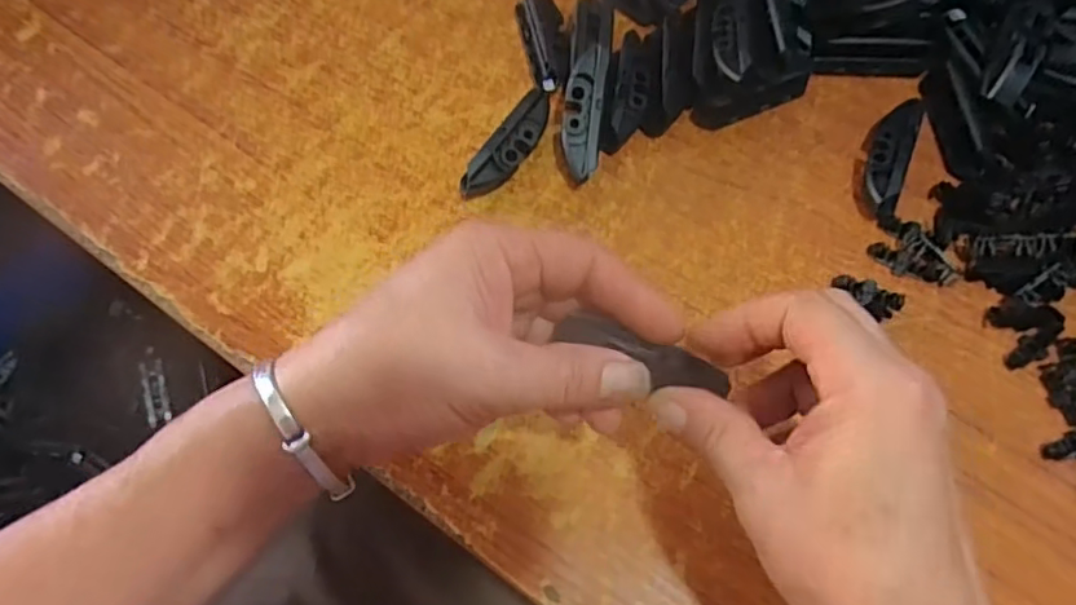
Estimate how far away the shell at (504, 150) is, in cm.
38.9
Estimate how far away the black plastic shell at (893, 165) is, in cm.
39.3
